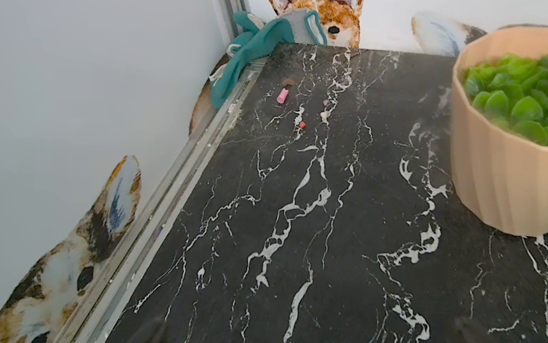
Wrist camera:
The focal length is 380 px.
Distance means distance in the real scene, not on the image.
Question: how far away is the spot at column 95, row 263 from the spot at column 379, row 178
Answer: ~30.6 cm

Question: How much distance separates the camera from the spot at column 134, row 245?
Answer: About 43.8 cm.

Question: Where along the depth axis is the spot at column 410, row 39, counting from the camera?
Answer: That's 51.2 cm.

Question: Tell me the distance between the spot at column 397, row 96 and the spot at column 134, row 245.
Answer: It's about 34.0 cm.

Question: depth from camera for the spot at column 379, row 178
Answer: Somewhere near 38.5 cm.

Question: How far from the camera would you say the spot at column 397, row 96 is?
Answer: Roughly 45.2 cm.

